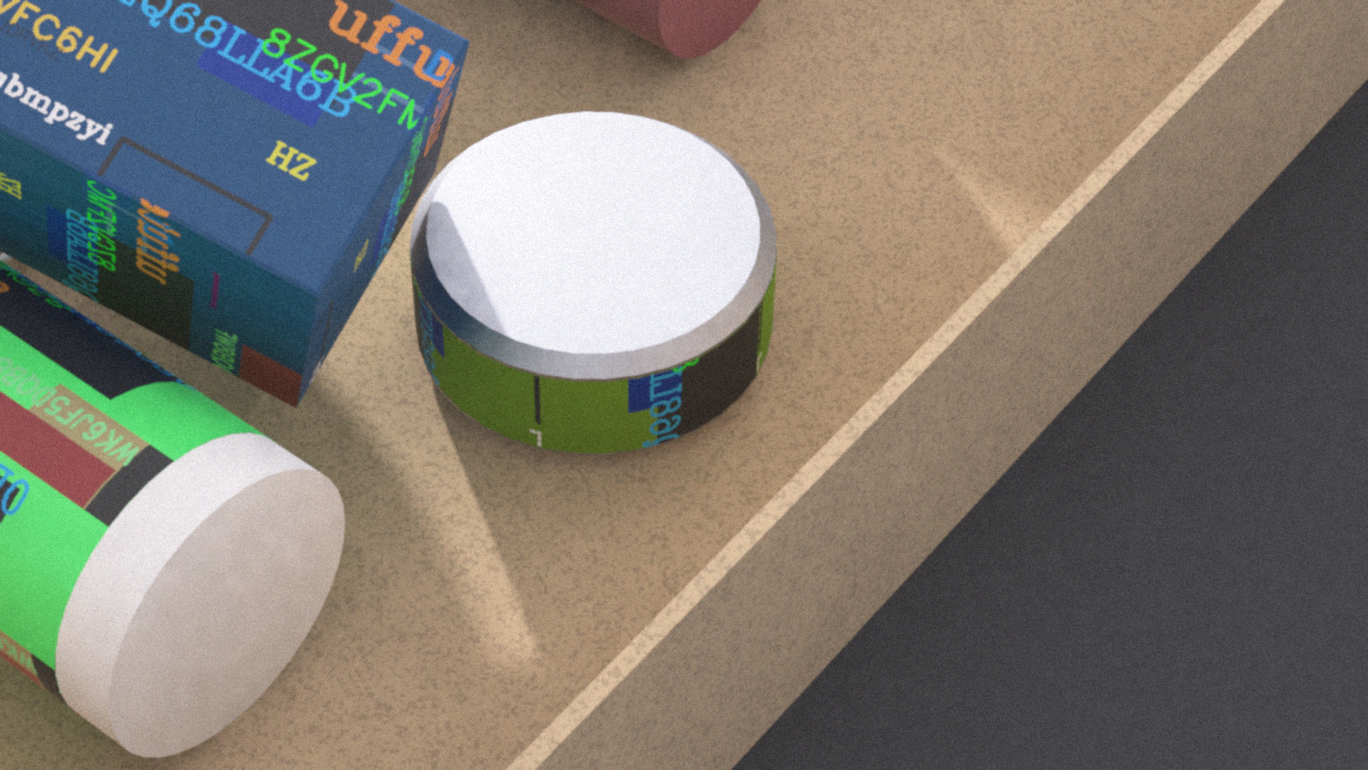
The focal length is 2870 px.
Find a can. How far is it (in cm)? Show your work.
Pixel: (593, 282)
Edge pixels: (412, 283), (774, 283)
Size in the image = 774 - 412 = 362 px
Physical size ≈ 8.2 cm
Distance = focal length · physical size / size in the image = 2870 · 8.2 / 362 = 65.0 cm
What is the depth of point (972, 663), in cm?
63.0
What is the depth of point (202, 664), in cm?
59.0
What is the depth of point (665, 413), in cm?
65.1
